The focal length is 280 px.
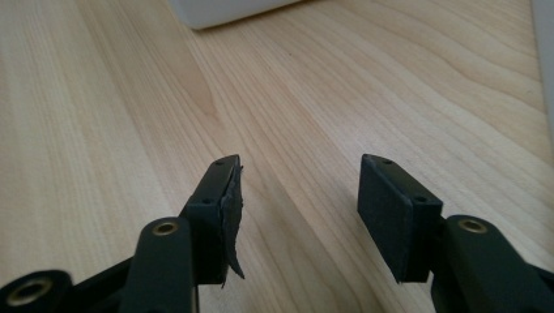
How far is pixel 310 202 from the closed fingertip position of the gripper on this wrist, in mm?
13

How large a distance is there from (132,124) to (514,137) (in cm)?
17.9

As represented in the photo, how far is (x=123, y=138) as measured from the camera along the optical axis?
0.149 metres

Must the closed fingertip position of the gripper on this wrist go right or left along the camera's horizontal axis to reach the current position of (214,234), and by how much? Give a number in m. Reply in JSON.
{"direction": "left", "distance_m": 0.024}

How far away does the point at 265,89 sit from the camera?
5.80 inches

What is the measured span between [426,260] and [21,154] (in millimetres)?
200

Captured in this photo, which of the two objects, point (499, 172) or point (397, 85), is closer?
point (499, 172)

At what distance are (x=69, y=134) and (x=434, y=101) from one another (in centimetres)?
18.9

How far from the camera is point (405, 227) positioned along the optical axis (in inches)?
2.73

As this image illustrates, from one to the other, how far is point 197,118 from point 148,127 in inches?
1.09

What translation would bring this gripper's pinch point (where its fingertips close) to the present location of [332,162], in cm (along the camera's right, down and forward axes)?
(1.6, -0.6, 1.1)

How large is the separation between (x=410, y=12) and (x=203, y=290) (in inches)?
6.72

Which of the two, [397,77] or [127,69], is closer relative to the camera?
[397,77]

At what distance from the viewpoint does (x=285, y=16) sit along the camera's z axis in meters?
0.170

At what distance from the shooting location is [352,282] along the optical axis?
4.01 inches

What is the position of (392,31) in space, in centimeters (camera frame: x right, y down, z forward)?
(6.2, -6.7, 15.0)

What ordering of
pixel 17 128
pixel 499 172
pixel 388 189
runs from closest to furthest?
pixel 388 189, pixel 499 172, pixel 17 128

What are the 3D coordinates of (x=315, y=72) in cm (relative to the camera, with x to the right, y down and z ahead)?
(2.1, -4.4, 14.7)

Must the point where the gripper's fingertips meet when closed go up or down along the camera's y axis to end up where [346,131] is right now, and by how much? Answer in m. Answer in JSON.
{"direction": "up", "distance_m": 0.020}

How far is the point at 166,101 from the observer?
0.155m

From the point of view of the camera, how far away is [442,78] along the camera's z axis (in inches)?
5.23

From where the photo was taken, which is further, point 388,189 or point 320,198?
point 320,198

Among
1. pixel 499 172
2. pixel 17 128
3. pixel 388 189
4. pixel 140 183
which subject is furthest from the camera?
pixel 17 128

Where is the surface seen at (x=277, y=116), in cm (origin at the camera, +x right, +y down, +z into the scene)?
(0.1, -2.0, 13.8)

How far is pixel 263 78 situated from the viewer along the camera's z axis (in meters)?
0.151

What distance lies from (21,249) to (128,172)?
2.27 inches

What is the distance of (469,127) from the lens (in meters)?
0.120
